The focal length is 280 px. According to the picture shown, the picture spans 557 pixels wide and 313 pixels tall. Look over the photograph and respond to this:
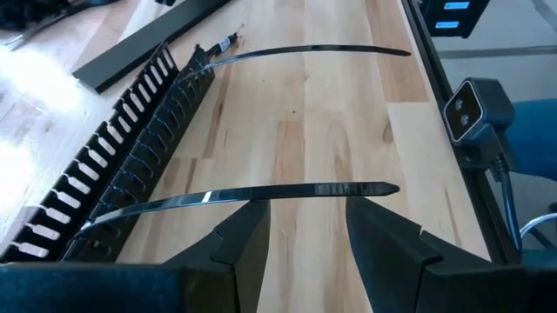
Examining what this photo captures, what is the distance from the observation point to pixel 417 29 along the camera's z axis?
0.366 m

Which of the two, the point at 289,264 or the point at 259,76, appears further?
the point at 259,76

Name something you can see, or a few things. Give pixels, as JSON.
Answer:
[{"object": "bar", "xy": [150, 47]}]

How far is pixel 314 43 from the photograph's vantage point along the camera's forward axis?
1.206ft

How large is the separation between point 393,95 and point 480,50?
162.5 centimetres

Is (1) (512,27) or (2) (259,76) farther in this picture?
(1) (512,27)

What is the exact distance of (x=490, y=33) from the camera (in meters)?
1.583

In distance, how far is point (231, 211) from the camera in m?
0.247

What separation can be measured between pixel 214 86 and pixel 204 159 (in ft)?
0.338

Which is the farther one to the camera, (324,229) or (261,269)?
(324,229)

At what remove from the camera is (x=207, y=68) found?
323 mm

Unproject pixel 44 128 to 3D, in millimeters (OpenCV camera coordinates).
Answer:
(-267, -35, 317)

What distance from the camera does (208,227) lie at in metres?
0.241

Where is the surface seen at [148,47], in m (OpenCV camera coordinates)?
(-0.177, -0.150, 0.376)

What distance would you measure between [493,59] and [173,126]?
1776mm

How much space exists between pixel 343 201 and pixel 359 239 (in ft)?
0.515

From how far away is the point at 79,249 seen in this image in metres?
0.200

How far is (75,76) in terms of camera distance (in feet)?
1.167
